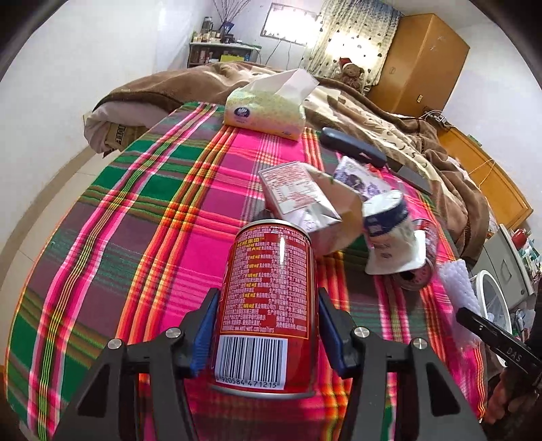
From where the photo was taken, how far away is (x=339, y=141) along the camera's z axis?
0.344m

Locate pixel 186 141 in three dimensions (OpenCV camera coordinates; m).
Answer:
(-0.114, -0.136, 0.253)

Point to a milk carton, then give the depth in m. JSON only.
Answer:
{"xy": [298, 200], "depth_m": 0.144}

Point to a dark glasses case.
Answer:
(352,146)

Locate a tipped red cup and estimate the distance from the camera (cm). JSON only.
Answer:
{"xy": [417, 274], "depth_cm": 16.9}

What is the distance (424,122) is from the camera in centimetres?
113.3

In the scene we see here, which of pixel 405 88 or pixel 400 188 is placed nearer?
pixel 400 188

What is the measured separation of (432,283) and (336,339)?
8.97 inches

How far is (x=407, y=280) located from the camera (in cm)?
18.1

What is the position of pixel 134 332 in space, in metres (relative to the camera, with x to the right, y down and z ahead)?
(-0.086, 0.061, 0.105)

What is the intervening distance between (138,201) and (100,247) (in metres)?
0.060

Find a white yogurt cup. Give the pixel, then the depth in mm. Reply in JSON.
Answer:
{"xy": [390, 220], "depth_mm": 152}

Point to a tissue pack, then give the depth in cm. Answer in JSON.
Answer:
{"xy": [268, 112], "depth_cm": 29.1}

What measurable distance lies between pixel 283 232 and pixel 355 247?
0.126 metres

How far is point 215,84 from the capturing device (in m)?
0.471

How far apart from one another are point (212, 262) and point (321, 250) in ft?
0.285

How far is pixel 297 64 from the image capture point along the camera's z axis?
180.0 centimetres

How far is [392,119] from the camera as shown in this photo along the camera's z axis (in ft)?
3.872

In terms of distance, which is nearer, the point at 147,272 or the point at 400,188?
the point at 147,272

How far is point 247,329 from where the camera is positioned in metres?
0.080

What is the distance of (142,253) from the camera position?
5.54 inches

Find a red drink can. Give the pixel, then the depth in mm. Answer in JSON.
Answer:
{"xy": [271, 257], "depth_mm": 101}

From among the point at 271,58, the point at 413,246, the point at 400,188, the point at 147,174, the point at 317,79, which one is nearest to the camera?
the point at 413,246
